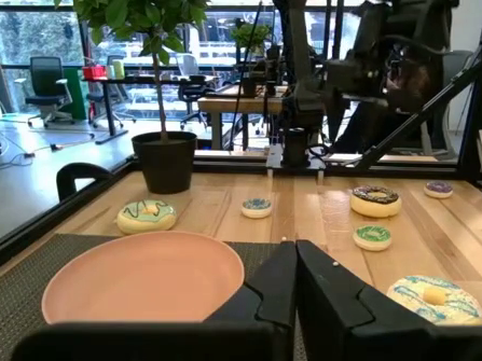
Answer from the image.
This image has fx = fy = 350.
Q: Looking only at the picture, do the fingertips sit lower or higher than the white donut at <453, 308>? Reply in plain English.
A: The fingertips are higher in the picture.
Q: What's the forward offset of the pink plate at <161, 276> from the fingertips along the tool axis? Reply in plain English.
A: Along where the gripper points, the separation between its tips and the pink plate at <161, 276> is 241 mm.
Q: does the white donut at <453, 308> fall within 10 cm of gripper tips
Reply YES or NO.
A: NO
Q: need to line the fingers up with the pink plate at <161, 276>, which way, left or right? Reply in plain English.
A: Horizontally, the pink plate at <161, 276> is offset from the gripper to the left.
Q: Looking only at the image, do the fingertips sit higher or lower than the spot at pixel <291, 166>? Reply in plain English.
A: The fingertips are lower in the image.
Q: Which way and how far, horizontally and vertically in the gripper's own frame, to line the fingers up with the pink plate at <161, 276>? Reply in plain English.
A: Aligning the claw with the pink plate at <161, 276> in the gripper's own frame takes 129 mm to the left and 161 mm down.
